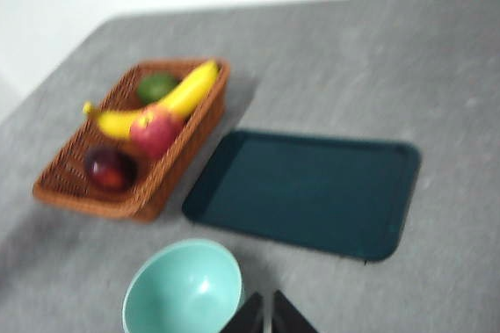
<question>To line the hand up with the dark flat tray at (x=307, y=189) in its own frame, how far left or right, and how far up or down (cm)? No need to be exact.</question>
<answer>5 centimeters to the right and 8 centimeters down</answer>
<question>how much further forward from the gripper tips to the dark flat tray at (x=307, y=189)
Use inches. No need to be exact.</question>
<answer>Roughly 14 inches</answer>
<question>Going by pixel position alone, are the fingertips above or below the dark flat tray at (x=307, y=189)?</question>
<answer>Below</answer>
